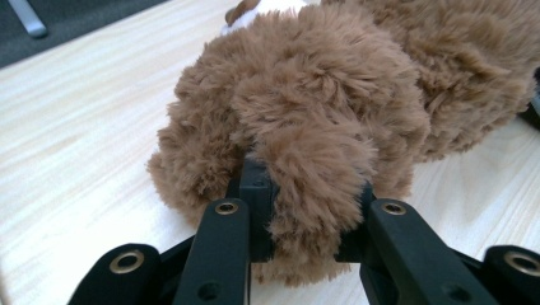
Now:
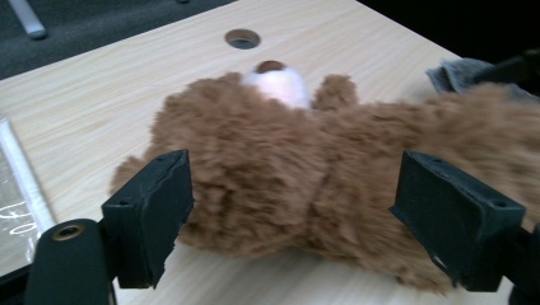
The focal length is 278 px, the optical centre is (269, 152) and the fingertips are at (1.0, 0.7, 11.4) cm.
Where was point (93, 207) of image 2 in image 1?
[56, 262]
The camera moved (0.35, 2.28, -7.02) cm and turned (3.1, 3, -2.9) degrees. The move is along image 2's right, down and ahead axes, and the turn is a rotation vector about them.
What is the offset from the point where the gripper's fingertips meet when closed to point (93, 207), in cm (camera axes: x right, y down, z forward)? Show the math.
In image 1: (56, 262)
Lens distortion: small
With the camera's turn undone = (56, 262) rotated by (-3.1, -3, 2.9) degrees = (20, 273)
Parallax in x = 20 - 93 = -73 px
Pixels from centre = 20 - 269 = -249 px
Depth = (focal length * move right - pixels from centre * move ahead) / parallax = (278 * 0.35 - (-249) * (-7.02)) / (-73) = (97.3 - 1747.98) / (-73) = -1650.68 / (-73) = 22.6 cm
Right of the camera ~ -14.5 cm
Down from the camera ~ 4.5 cm
Offset = (right, down, depth) - fingertips = (-14.5, 4.5, 22.6) - (1.0, 0.7, 11.4) = (-15.5, 3.8, 11.2) cm
Is that point where the fingertips would close? no
